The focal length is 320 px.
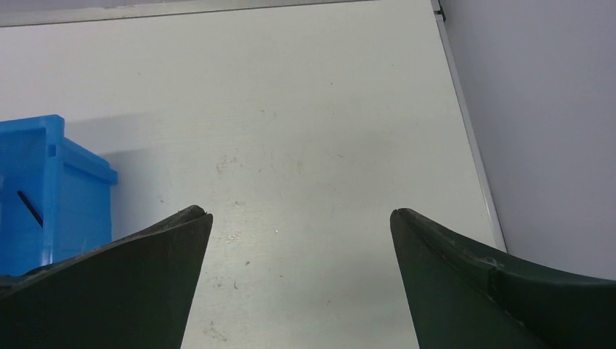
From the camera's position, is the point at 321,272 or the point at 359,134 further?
the point at 359,134

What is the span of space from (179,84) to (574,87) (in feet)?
1.51

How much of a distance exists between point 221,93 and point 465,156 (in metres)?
0.34

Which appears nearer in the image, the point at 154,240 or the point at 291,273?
the point at 154,240

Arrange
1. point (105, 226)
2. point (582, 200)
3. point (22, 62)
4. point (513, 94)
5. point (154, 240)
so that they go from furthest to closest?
point (22, 62)
point (513, 94)
point (105, 226)
point (582, 200)
point (154, 240)

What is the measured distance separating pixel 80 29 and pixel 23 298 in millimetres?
530

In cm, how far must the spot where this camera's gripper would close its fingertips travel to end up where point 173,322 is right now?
6.8

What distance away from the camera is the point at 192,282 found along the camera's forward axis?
12.9cm

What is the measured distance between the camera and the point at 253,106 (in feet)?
1.40

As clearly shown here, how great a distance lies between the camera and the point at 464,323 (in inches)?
3.29

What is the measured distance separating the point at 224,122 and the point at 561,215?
0.41 meters

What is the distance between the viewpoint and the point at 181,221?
120 mm

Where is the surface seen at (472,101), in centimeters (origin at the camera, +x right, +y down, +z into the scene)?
(25.3, -11.0, 47.5)

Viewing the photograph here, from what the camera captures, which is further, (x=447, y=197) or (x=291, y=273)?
(x=447, y=197)

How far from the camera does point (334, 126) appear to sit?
1.394 ft

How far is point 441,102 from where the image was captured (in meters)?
0.44

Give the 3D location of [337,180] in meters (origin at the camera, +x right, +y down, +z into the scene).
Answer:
(0.041, 0.008, 0.407)

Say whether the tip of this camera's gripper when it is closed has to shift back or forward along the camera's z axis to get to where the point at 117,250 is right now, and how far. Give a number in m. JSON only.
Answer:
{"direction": "back", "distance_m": 0.060}

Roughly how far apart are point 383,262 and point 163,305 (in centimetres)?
32.1

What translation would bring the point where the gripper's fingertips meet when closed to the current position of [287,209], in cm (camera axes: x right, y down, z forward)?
(-2.0, 2.6, 24.5)

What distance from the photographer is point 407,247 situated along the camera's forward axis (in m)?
0.13

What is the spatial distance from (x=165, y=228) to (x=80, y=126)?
39.6 centimetres

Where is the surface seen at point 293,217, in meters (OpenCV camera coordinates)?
(-0.015, 0.053, 0.392)

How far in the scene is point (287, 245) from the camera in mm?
383

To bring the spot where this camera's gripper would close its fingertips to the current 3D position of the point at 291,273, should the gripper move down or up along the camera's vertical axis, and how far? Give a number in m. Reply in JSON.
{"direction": "down", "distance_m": 0.100}

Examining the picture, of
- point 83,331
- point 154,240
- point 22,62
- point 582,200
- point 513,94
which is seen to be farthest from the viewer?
point 22,62

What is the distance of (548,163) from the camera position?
13.95 inches
